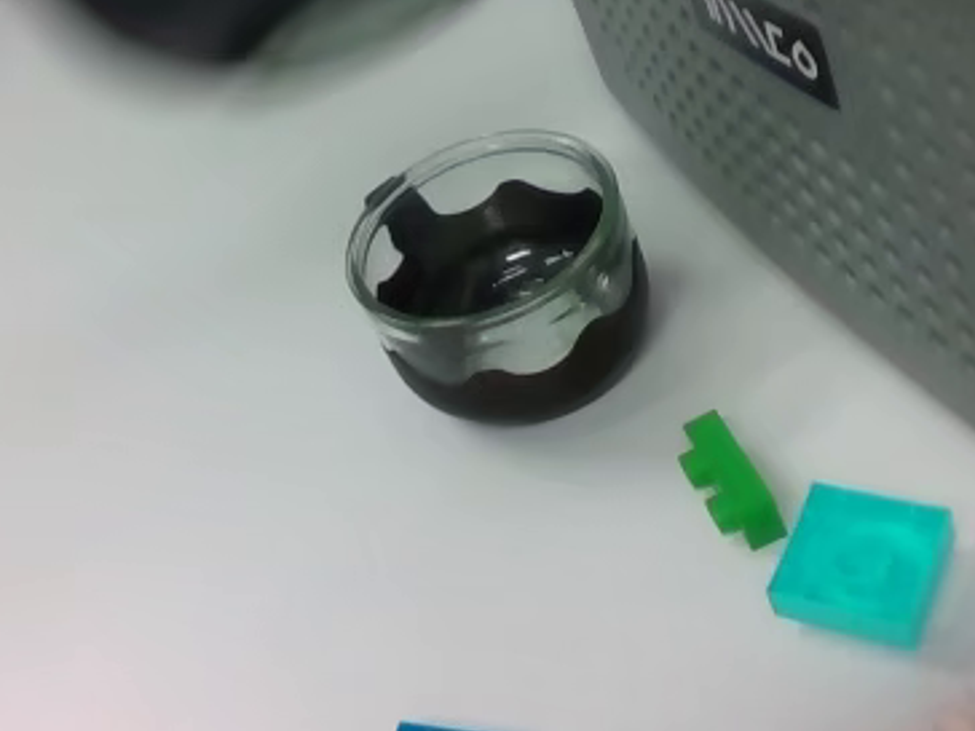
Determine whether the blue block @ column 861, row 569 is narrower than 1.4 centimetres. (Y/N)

N.

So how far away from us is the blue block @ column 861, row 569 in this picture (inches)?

14.1 inches.

